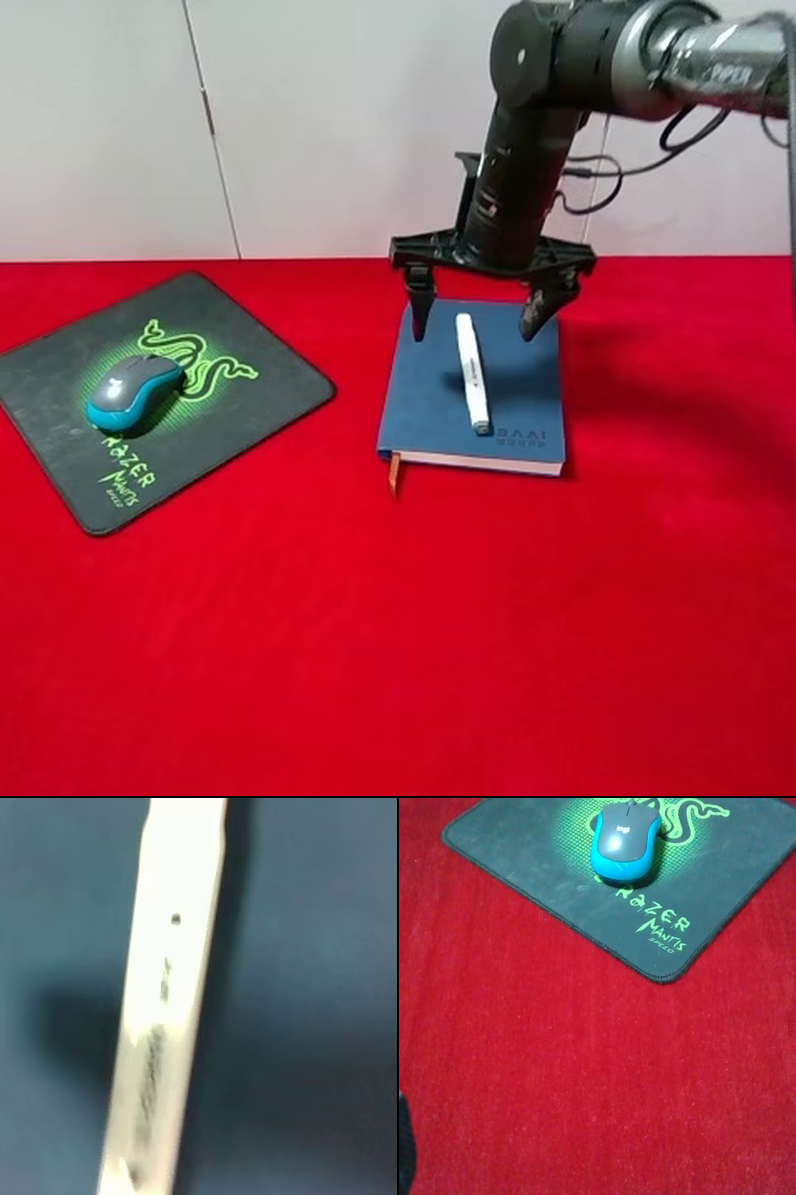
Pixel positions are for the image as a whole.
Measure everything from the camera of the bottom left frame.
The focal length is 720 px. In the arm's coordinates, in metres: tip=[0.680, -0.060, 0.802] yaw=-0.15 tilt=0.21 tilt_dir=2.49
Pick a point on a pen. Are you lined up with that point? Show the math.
Pen: pixel (180, 933)
Spot straight below the gripper: (143, 1018)
Error right in the picture ≈ 0.006 m
Error up in the picture ≈ 0.019 m
Picture right, in the arm's axes = (cos(yaw), sin(yaw)) = (cos(-0.15), sin(-0.15)) = (0.989, -0.149)
Picture up, in the arm's axes = (-sin(yaw), cos(yaw)) = (0.149, 0.989)
Move = error right × picture right + error up × picture up = 0.006 × (0.989, -0.149) + 0.019 × (0.149, 0.989) = (0.009, 0.018) m
New position = tip + move = (0.680, -0.060) + (0.009, 0.018) = (0.689, -0.042) m
Distance to move = √(0.009² + 0.018²) = 0.02012 m
Lined up (within 0.02 m)? 0.02012 ≥ 0.02, so no
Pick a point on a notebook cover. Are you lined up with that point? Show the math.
Notebook cover: pixel (4, 862)
Spot straight below the gripper: (143, 1018)
Error right in the picture ≈ -0.033 m
Error up in the picture ≈ 0.029 m
Picture right, in the arm's axes = (cos(yaw), sin(yaw)) = (cos(-0.15), sin(-0.15)) = (0.989, -0.149)
Picture up, in the arm's axes = (-sin(yaw), cos(yaw)) = (0.149, 0.989)
Move = error right × picture right + error up × picture up = -0.033 × (0.989, -0.149) + 0.029 × (0.149, 0.989) = (-0.028, 0.034) m
New position = tip + move = (0.680, -0.060) + (-0.028, 0.034) = (0.652, -0.026) m
Distance to move = √((-0.028)² + 0.034²) = 0.044 m
Lined up (within 0.02 m)? 0.044 ≥ 0.02, so no
